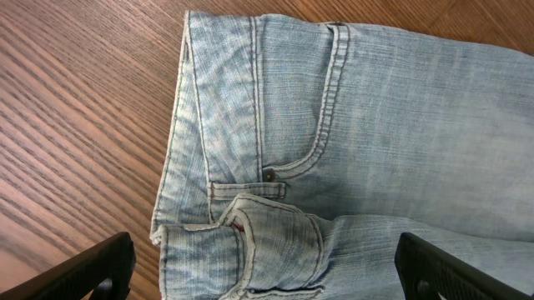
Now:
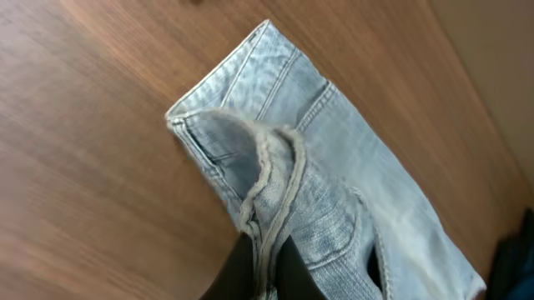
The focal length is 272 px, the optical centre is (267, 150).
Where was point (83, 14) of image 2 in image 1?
out of view
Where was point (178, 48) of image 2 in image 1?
out of view
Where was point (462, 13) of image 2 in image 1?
out of view
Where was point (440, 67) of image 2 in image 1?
out of view
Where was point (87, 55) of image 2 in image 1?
out of view
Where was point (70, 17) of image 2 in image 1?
out of view
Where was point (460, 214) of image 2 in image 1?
out of view
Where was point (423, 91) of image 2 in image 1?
out of view
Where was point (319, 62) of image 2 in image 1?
out of view
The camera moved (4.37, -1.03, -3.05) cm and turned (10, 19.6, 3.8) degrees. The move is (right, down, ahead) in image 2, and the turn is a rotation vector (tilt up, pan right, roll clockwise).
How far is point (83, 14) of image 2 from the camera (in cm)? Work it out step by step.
Same point in image 1: out of view, so can't triangulate
Depth by eye ≈ 19.6 cm
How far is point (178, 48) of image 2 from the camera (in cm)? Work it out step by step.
Same point in image 1: out of view, so can't triangulate
Depth by eye ≈ 22.9 cm
